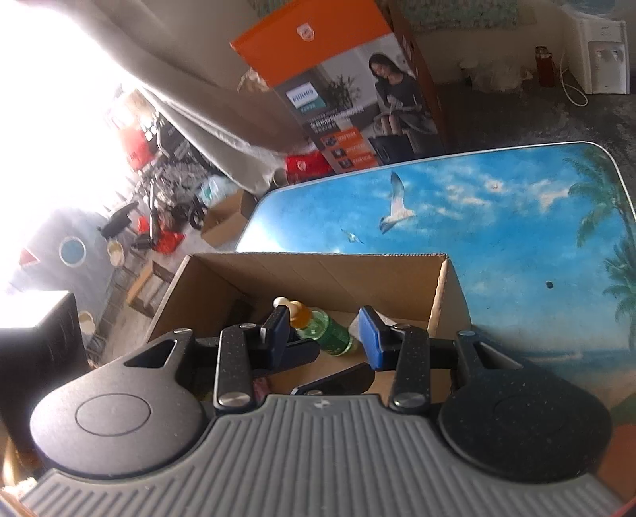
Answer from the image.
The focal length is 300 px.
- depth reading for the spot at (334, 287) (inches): 10.7
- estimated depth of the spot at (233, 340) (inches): 3.5
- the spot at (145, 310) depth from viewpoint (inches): 62.0
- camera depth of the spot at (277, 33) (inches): 27.6
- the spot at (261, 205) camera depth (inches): 22.8
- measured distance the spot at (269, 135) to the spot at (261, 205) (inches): 33.6
